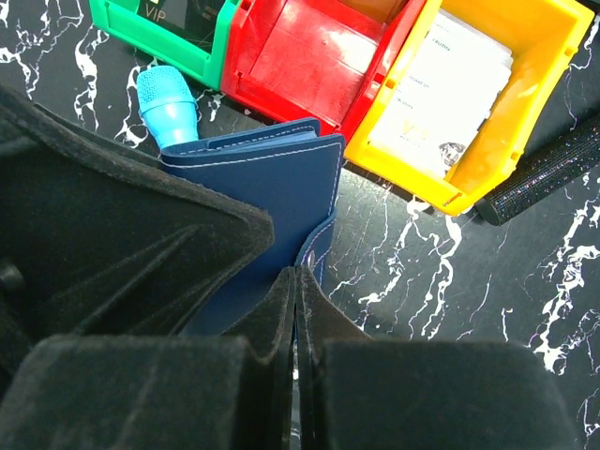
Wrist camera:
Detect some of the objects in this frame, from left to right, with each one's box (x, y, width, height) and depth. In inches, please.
1. green plastic bin: [90, 0, 152, 90], 11.9 in
2. blue toy microphone: [137, 66, 62, 84], 12.1 in
3. red plastic bin: [221, 0, 205, 141], 13.7 in
4. yellow plastic bin: [345, 0, 248, 216], 12.2 in
5. white card: [369, 11, 144, 166], 13.2 in
6. black cylinder: [476, 114, 124, 111], 12.9 in

